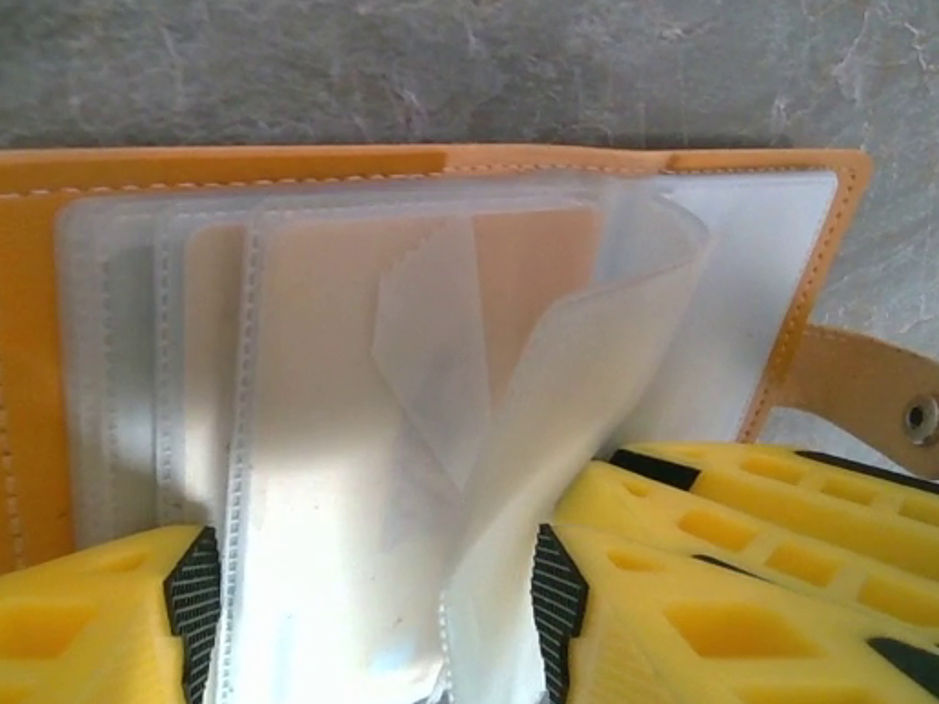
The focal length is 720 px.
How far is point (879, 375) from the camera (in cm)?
14.9
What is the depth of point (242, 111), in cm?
8.4
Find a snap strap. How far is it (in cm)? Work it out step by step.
Pixel: (885, 401)
Edge pixels: (861, 441), (905, 349)
Size in the image = √((905 - 861)² + (441 - 349)²) = 102 px
Real size ≈ 2.2 cm
Distance from the camera = focal length · real size / size in the image = 720 · 2.2 / 102 = 15.5 cm
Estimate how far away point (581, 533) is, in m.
0.085
